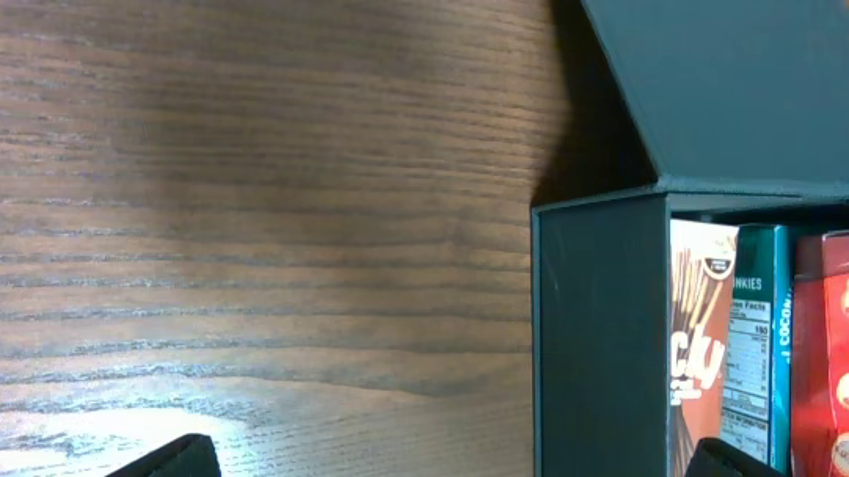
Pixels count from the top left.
Q: After turning this image 90 degrees to the left, is the teal box located at (755,386) in the bottom or top half? Format: JSON
A: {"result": "top"}
Q: Is the Pocky box located at (703,242) neither right of the centre nor in the exact middle of the photo? Format: JSON
A: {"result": "no"}
